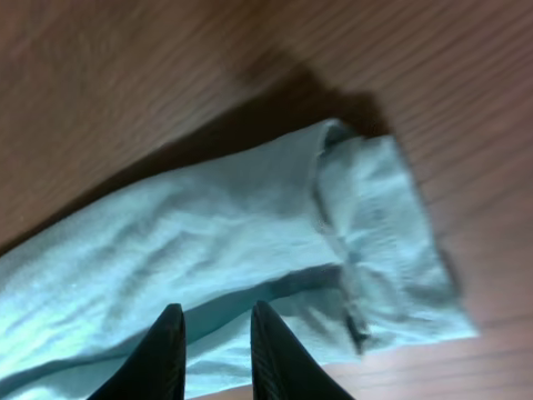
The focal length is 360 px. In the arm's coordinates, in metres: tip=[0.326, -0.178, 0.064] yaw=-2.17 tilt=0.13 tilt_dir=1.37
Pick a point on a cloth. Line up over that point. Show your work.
Cloth: at (287, 223)
Going straight down, the gripper lands at: (233, 215)
Gap right in the picture: about 0.022 m
Gap up in the picture: about 0.000 m
Picture right, in the arm's axes = (cos(yaw), sin(yaw)) = (cos(-2.17), sin(-2.17)) = (-0.564, -0.826)
Picture up, in the arm's axes = (-sin(yaw), cos(yaw)) = (0.826, -0.564)
Move = gap right * picture right + gap up * picture up = 0.022 * (-0.564, -0.826) + 0.000 * (0.826, -0.564) = (-0.012, -0.018) m
Target = tip + move = (0.326, -0.178) + (-0.012, -0.018) = (0.314, -0.196) m
Distance to move = sqrt((-0.012)^2 + (-0.018)^2) = 0.022 m
Lined up to begin with (within 0.02 m)? 0.022 >= 0.02, so no
